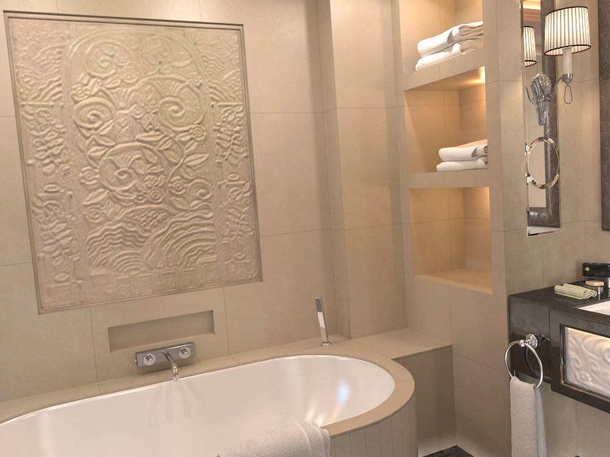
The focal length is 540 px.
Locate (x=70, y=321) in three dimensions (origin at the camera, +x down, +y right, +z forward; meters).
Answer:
(0.43, -1.07, 2.45)

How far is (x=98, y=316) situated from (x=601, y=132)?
2.42 meters

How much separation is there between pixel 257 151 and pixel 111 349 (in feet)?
3.99

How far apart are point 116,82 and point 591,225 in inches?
90.9

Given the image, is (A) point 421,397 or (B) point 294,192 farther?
(B) point 294,192

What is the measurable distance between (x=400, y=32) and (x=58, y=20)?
5.49ft

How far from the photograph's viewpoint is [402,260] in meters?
3.01

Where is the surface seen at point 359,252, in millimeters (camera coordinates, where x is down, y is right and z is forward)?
(129, 294, 2894)

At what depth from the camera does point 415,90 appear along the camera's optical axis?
2.89 meters

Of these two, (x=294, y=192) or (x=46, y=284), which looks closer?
(x=46, y=284)

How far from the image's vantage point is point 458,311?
104 inches

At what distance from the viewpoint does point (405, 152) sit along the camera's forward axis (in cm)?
290

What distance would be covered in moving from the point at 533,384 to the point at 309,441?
3.26ft

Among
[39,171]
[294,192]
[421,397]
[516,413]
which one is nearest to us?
[516,413]

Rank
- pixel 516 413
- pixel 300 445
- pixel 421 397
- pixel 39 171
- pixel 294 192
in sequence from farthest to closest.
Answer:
pixel 294 192 > pixel 421 397 > pixel 39 171 > pixel 516 413 > pixel 300 445

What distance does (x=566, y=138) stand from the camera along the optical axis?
95.9 inches

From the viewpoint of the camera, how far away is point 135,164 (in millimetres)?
2562

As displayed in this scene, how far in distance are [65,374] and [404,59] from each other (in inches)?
90.7

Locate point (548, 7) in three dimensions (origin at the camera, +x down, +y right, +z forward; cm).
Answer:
(-97, 107, 234)

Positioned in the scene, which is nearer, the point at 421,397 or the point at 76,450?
the point at 76,450

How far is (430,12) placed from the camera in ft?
9.55

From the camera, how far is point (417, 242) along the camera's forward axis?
296cm

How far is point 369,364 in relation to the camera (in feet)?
8.38
